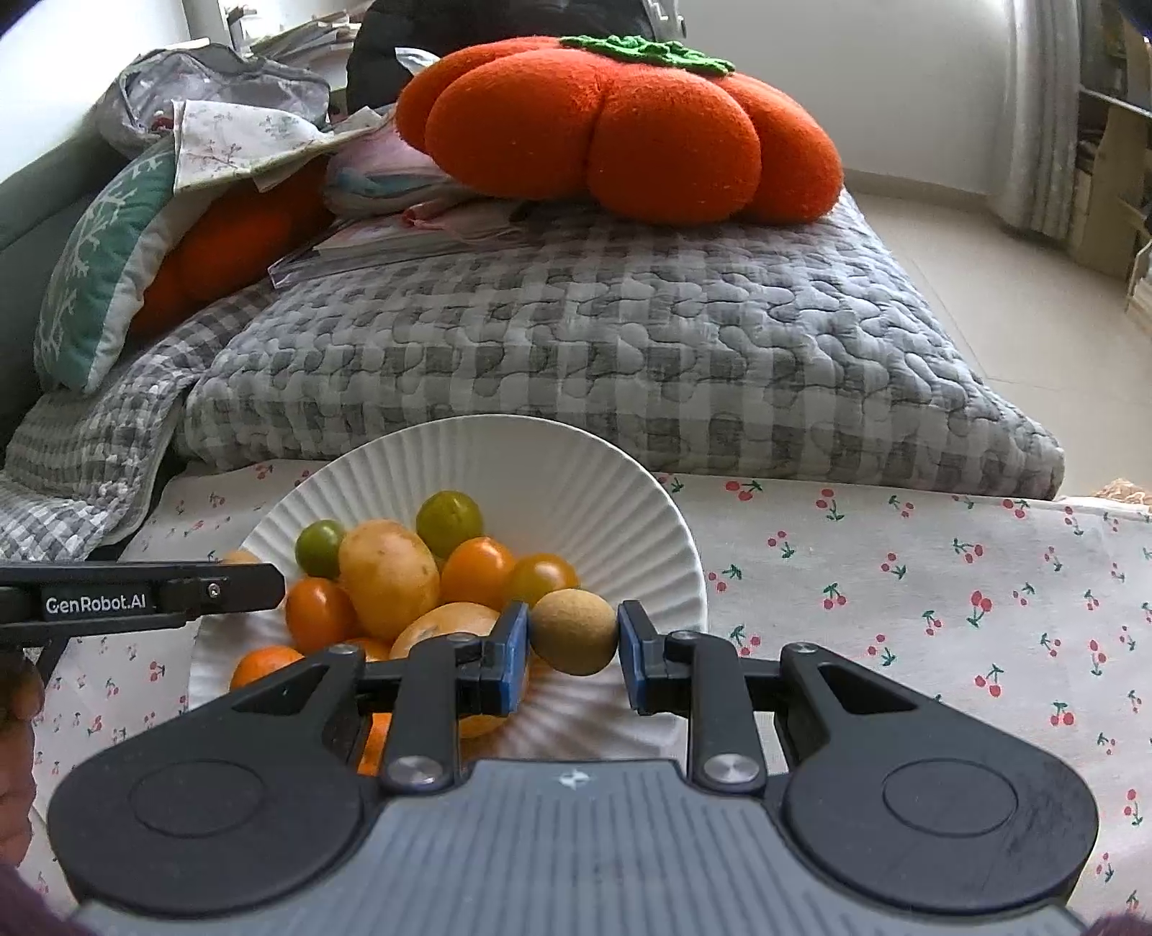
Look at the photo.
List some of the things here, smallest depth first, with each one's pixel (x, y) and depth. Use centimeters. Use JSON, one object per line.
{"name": "orange tomato", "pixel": [256, 664], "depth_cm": 16.1}
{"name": "yellow potato", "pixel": [457, 617], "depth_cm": 17.2}
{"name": "orange tomato", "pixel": [534, 576], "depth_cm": 18.4}
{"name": "orange tomato", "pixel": [376, 650], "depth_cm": 18.6}
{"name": "orange tomato", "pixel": [320, 614], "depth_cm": 19.1}
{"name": "orange tomato", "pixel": [478, 571], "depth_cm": 19.8}
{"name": "green tomato", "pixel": [317, 547], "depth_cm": 21.1}
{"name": "green tomato", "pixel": [448, 519], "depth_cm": 21.4}
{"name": "white plate", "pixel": [536, 484], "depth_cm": 23.3}
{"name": "gray quilted cushion", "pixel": [808, 352], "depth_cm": 23.5}
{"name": "orange pumpkin cushion", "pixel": [669, 133], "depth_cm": 26.4}
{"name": "orange pumpkin cushion", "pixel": [232, 246], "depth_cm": 43.0}

